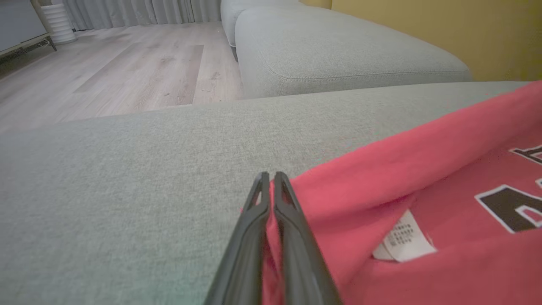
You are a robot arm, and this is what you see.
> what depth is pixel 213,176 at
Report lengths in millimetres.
The camera is 152 mm from pixel 213,176.
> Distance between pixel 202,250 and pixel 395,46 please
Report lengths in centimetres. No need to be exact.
Around 63 cm, point to point.
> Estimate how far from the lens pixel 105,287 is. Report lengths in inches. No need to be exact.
Looks like 4 in.
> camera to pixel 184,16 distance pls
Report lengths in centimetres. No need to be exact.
Approximately 279 cm.
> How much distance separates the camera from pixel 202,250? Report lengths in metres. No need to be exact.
Its depth is about 0.11 m.
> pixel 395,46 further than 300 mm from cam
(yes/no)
Yes
